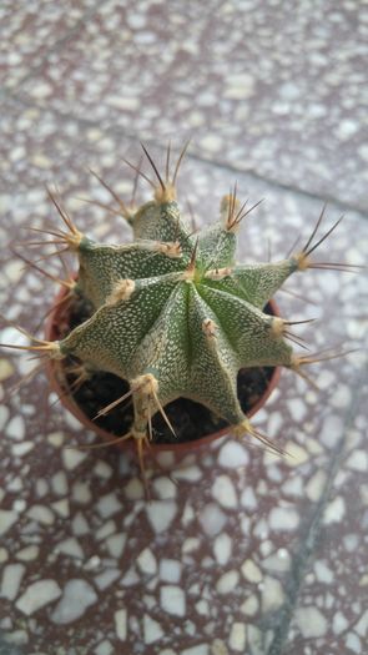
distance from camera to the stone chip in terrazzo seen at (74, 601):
307 millimetres
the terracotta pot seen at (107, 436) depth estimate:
303 millimetres
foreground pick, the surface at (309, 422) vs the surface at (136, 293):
the surface at (136, 293)
